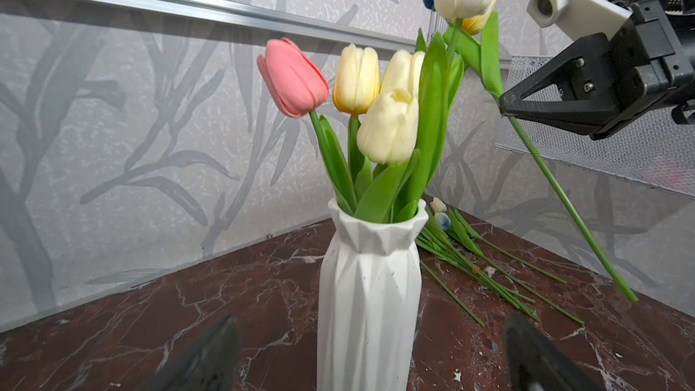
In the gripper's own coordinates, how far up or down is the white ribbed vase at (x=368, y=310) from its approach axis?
Move 6.9 cm down.

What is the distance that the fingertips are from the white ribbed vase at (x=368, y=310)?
Close to 9.3 cm.

